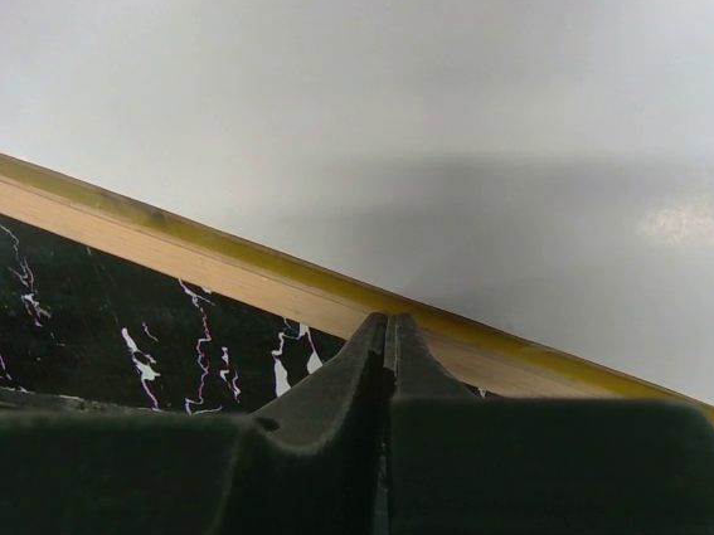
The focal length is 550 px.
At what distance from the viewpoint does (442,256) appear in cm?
14.2

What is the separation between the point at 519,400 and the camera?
0.113ft

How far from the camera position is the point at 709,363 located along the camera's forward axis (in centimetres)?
13.2

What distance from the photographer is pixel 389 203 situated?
14.0cm

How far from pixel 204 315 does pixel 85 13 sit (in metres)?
0.104

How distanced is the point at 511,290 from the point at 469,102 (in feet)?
0.162

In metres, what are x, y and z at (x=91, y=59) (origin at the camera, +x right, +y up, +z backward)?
(-0.068, 0.054, -0.148)

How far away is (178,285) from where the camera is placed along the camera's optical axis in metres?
0.202

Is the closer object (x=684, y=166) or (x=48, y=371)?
(x=684, y=166)

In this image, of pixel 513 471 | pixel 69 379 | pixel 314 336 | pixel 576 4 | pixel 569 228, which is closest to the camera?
pixel 513 471

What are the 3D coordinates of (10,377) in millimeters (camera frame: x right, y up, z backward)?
(-159, -51, -269)

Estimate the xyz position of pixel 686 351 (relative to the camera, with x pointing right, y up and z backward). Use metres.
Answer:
(0.085, -0.022, -0.133)

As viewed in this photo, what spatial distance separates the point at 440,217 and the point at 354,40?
0.047 meters

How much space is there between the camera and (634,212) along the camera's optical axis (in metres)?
0.122

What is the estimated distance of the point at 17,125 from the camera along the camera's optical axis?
16.5 cm

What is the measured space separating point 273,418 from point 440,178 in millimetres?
77

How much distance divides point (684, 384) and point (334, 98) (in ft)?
0.383

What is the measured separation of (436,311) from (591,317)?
4.1cm

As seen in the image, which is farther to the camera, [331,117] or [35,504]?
[331,117]

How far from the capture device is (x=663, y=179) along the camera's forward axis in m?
0.117

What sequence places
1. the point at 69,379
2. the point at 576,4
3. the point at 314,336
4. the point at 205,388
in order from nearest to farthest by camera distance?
the point at 576,4 < the point at 314,336 < the point at 205,388 < the point at 69,379

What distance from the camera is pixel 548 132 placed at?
0.121 meters

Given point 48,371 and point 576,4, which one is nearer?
point 576,4
